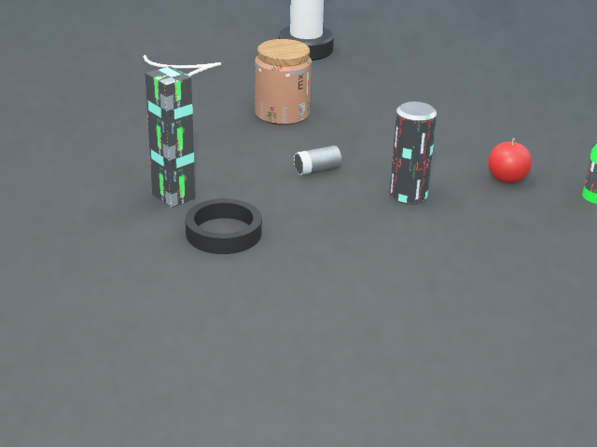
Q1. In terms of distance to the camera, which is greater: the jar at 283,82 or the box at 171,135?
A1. jar

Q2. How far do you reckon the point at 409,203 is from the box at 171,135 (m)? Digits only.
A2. 0.34

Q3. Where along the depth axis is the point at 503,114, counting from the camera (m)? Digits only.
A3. 1.60

